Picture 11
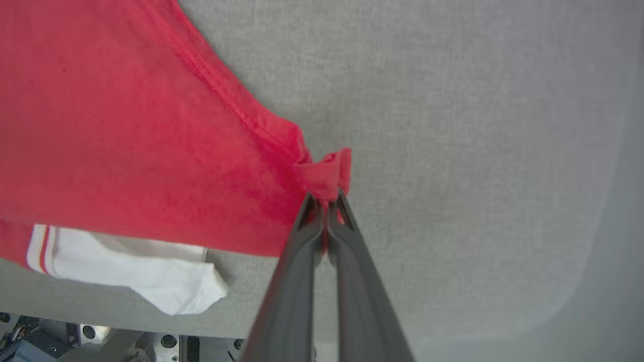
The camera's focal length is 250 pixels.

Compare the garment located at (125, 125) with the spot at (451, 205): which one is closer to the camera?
The garment located at (125, 125)
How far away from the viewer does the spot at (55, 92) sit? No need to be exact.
148 mm
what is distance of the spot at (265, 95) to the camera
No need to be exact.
156 mm
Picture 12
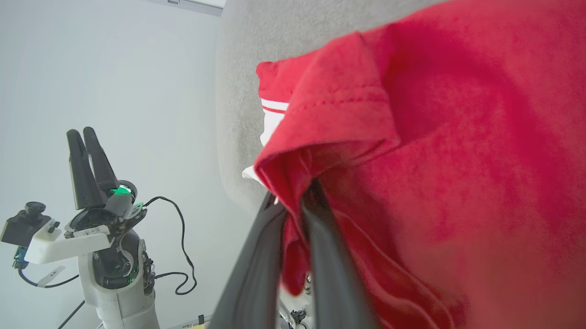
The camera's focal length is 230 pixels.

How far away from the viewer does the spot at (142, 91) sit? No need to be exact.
735 mm
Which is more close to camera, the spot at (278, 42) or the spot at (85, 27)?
The spot at (278, 42)
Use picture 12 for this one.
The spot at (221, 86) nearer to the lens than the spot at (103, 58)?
Yep
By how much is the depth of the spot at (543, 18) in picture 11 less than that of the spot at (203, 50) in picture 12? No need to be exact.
654 mm
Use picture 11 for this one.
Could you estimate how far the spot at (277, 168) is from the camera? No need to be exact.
167 mm
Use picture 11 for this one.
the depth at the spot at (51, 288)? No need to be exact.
172 mm
